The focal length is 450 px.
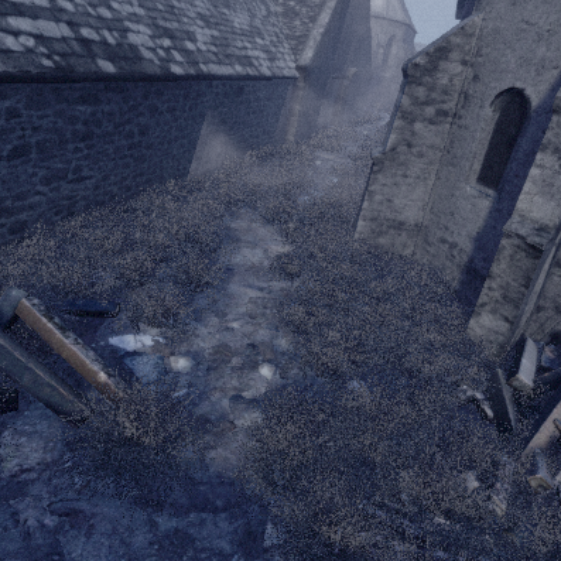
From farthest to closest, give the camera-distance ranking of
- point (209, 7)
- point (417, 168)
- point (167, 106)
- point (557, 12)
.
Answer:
point (209, 7) → point (167, 106) → point (417, 168) → point (557, 12)

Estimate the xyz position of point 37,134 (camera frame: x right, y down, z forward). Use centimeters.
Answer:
(-363, -225, 707)

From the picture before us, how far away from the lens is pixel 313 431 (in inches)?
201

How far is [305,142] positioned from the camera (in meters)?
18.5

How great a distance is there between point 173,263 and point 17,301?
230 centimetres

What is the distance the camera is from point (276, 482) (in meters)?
4.66

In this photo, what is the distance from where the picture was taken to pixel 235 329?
680cm

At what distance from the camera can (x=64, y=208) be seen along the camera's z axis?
815 cm

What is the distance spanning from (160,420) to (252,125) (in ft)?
36.6

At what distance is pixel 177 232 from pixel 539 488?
22.2 ft

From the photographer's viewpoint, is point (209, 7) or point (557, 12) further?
point (209, 7)

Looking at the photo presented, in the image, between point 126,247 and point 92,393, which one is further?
point 126,247

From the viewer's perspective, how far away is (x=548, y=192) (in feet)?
18.6

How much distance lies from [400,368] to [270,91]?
11.0m

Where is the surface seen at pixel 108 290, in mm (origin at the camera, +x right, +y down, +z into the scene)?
(-2402, 82, 6843)

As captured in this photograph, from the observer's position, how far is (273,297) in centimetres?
757

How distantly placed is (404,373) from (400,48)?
1660 inches

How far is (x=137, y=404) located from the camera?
4.91m

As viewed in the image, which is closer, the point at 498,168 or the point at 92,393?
the point at 92,393

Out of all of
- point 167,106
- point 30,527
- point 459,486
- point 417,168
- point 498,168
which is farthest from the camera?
point 167,106

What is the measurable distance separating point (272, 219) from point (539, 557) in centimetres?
761

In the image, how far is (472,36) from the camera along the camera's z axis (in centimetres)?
759

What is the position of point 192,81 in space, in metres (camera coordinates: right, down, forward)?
(-2.00, -4.65, 10.25)
